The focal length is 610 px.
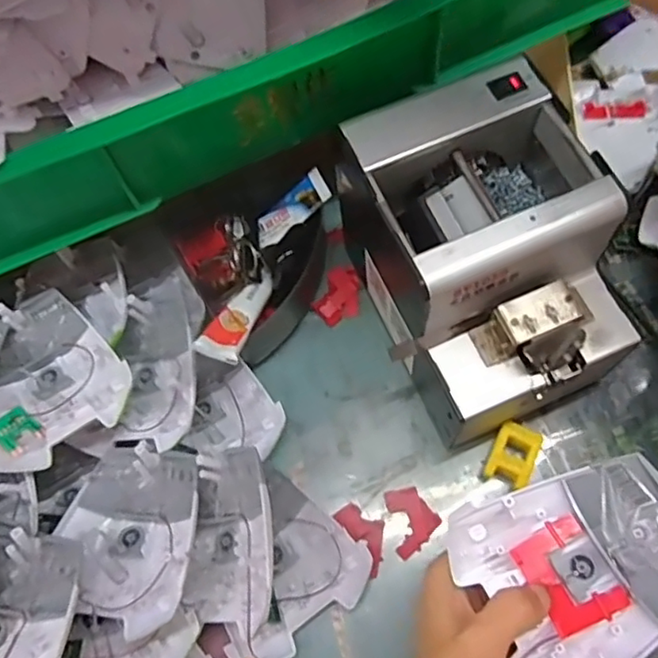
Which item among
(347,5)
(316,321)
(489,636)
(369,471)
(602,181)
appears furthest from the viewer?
(316,321)

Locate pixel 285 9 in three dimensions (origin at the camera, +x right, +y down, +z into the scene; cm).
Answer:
(-2.7, -20.0, 39.4)

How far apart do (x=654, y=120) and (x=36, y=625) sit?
54.3 cm

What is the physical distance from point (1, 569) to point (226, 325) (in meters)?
0.188

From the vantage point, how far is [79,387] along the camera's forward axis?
40.3 cm

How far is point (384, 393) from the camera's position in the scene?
445mm

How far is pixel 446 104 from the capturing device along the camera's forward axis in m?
0.361

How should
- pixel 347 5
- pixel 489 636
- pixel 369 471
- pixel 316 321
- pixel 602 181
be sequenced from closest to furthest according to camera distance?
1. pixel 489 636
2. pixel 602 181
3. pixel 347 5
4. pixel 369 471
5. pixel 316 321

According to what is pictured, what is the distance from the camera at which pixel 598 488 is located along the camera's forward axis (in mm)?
291

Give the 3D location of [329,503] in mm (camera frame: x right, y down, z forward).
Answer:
(0, 120, 414)

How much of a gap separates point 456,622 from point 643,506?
0.106 metres

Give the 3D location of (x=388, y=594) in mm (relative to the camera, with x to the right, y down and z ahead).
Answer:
(39, 173, 386)

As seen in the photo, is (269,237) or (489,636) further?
(269,237)

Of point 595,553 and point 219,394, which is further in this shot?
point 219,394

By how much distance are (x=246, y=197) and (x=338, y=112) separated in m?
0.102

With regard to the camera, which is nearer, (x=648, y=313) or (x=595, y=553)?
(x=595, y=553)

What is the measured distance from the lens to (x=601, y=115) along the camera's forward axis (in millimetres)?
487

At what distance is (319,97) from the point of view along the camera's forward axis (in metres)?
0.382

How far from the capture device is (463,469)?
1.369 ft

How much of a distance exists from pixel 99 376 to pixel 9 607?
0.462ft

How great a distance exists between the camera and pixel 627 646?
26.0cm

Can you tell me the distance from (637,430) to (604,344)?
0.318 feet

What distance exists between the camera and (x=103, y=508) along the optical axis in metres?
0.388
